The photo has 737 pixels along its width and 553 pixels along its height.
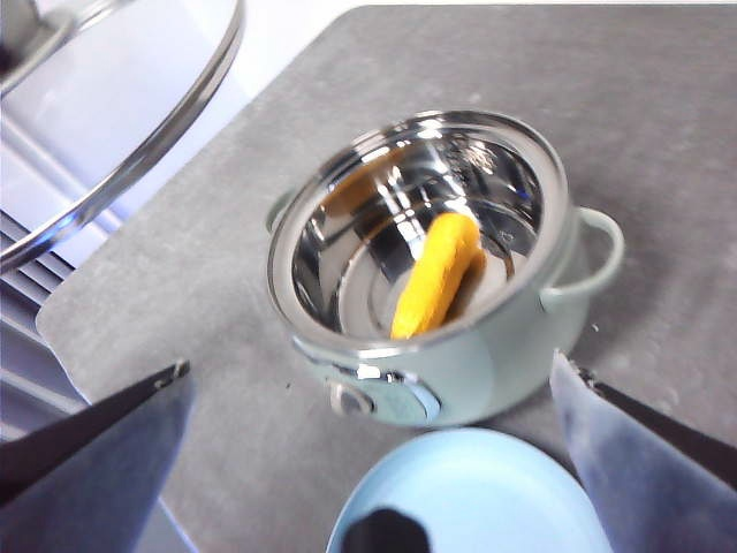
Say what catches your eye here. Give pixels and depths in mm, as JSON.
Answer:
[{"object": "sage-green steamer pot", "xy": [483, 369], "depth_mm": 345}, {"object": "yellow-orange corn cob", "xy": [435, 274], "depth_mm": 412}, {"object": "light-blue round plate", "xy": [506, 495], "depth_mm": 370}]

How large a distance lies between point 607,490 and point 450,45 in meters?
0.766

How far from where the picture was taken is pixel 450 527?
14.67 inches

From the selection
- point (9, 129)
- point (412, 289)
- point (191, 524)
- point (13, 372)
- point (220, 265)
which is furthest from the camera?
point (13, 372)

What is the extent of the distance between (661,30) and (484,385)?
50.7 cm

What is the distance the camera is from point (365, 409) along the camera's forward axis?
37.4 cm

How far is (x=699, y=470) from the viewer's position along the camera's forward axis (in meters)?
0.083

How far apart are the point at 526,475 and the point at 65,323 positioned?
2.149 feet

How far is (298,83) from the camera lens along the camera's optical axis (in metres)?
0.888

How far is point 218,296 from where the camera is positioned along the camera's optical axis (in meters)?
0.636

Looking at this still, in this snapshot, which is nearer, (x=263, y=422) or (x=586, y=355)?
(x=586, y=355)

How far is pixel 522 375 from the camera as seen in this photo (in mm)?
365

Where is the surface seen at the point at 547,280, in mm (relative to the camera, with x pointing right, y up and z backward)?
(106, -4, -325)

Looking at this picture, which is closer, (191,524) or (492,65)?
(191,524)

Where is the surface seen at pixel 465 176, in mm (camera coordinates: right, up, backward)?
(78, 87, -462)

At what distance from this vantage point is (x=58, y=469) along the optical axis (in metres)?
0.079

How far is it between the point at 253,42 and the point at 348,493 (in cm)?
104.9

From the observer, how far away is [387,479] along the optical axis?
0.400m
